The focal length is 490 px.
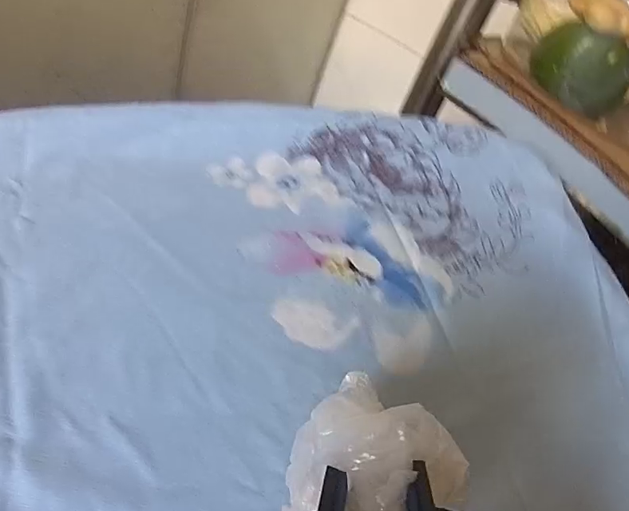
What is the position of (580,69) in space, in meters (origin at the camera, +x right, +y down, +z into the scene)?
(0.223, -0.176, 0.367)

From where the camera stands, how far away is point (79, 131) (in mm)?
250

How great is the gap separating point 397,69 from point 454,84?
55.4 cm

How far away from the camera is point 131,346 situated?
0.182m

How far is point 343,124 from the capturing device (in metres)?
0.302

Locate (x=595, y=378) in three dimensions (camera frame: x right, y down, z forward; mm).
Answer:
(154, 63, 232)

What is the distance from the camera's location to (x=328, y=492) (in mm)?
99

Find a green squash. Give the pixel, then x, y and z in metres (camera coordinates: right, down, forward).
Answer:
[581,66], at (0.223, -0.178, 0.365)

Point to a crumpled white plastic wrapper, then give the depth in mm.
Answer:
(373,441), 118 mm

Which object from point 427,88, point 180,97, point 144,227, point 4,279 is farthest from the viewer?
point 180,97

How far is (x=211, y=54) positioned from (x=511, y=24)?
57.0 centimetres

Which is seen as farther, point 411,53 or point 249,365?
point 411,53

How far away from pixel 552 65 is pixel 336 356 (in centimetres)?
34.7

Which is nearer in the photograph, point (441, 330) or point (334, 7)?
point (441, 330)

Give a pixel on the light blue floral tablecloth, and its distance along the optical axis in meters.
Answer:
(22, 334), 0.172 meters

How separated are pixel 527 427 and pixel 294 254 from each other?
137 millimetres

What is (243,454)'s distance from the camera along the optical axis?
0.536 ft

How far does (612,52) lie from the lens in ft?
1.134

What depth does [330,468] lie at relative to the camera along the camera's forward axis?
0.112 meters

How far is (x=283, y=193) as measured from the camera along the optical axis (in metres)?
0.266
